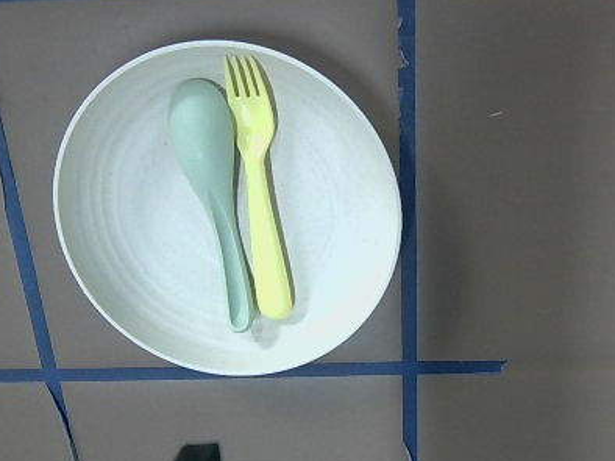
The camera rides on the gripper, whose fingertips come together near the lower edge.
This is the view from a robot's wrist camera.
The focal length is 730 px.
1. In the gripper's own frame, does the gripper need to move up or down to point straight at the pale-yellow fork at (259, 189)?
up
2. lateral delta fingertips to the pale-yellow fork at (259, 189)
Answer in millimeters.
left: 92 millimeters
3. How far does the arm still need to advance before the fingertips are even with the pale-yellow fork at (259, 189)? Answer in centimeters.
27.8 centimeters
